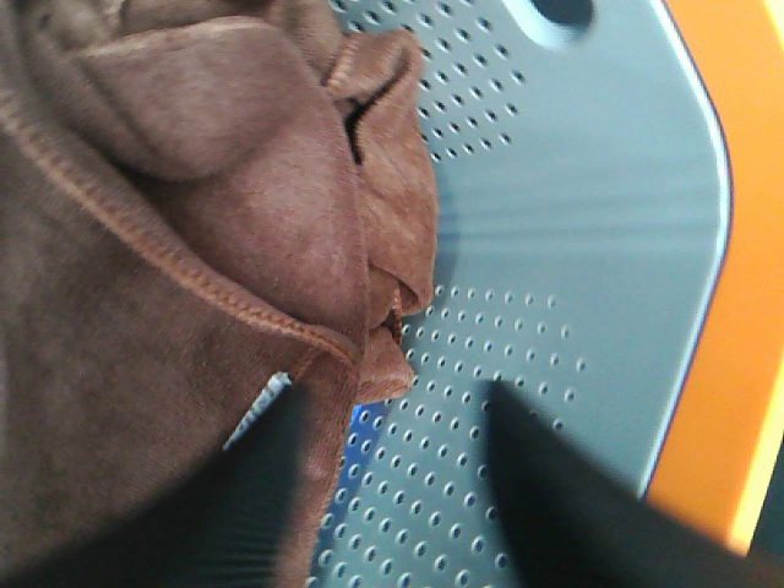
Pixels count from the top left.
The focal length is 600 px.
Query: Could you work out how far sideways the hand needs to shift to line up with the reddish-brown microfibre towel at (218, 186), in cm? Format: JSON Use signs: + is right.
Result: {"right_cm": -5.4}
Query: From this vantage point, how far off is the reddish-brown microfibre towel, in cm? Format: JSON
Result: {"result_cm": 19.7}
